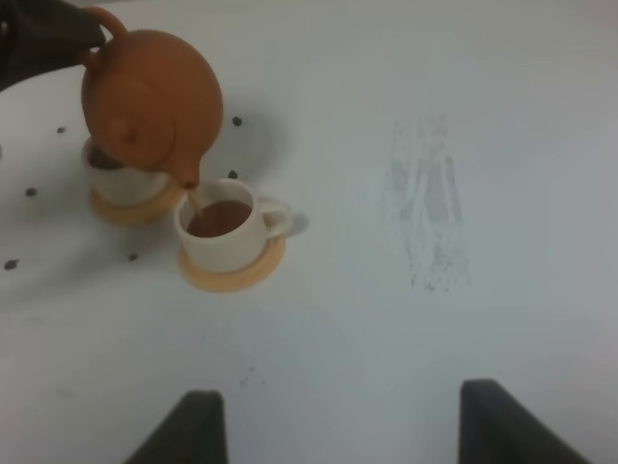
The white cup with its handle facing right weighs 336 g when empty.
Can you measure the white teacup located at (221, 226) to the brown teapot located at (153, 94)?
Answer:
roughly 11.6 cm
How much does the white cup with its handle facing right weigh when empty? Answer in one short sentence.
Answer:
It weighs 336 g when empty.
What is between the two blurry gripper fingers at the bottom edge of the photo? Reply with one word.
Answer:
Nothing
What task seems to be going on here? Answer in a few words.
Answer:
Pouring a drink into a cup
What's the range from the camera to the white teacup located at (221, 226)?
Answer:
I'd say 45.4 cm.
depth of the brown teapot located at (153, 94)
Answer:
36.3 cm from the camera.
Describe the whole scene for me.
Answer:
A rounded brown vessel is tilted over a white cup on a round wooden coaster, with a second white cup and coaster partly hidden behind it. They sit on a pale surface with some small dark bits scattered around and a patch of grey marks to the right. Dark, blurry gripper fingers show at the bottom edge, and another dark shape is at the upper left.
